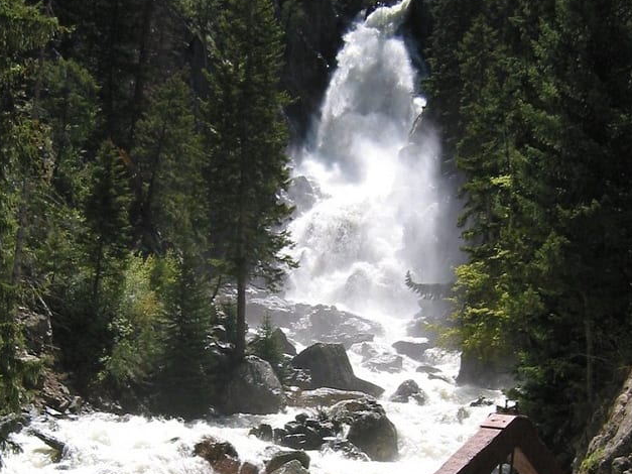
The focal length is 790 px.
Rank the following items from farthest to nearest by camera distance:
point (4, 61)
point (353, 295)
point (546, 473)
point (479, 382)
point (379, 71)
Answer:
point (379, 71)
point (353, 295)
point (479, 382)
point (4, 61)
point (546, 473)

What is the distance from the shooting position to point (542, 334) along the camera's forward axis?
1360 cm

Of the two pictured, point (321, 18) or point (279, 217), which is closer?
point (279, 217)

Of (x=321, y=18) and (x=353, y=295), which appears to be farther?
(x=321, y=18)

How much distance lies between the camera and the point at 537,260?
13099 mm

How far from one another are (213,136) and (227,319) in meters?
7.33

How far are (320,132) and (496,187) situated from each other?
1568 inches

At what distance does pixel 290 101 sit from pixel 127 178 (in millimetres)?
8711

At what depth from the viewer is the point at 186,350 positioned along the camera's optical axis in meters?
26.6

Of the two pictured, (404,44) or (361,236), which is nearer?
(361,236)

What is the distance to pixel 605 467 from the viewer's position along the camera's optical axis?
9662 mm

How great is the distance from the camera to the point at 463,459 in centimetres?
257

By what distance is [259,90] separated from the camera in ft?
106

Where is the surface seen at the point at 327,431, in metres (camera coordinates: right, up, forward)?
(0.30, -5.18, 21.03)

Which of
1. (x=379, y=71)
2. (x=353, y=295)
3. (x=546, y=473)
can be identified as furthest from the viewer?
(x=379, y=71)

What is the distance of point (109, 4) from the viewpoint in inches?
1575

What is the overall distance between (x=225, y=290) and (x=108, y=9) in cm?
1544

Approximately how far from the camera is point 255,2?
33.2 m

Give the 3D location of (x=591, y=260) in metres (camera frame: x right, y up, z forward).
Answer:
(4.46, -0.38, 12.77)

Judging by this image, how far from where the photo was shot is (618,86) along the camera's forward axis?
13.6 m

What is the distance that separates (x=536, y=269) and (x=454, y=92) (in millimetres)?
27439

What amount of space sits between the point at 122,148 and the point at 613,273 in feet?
97.7

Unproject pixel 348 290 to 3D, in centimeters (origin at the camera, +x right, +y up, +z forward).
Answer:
(187, -314, 4584)
